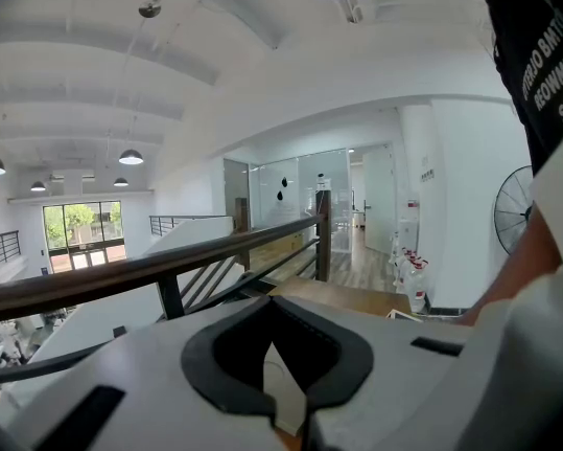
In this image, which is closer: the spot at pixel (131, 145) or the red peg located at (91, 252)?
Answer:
Can't see any red peg
dark handrail visible? Write 1 for yes and 0 for no.
Answer:
1
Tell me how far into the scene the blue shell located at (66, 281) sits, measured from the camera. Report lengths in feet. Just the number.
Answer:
No blue shell in this image
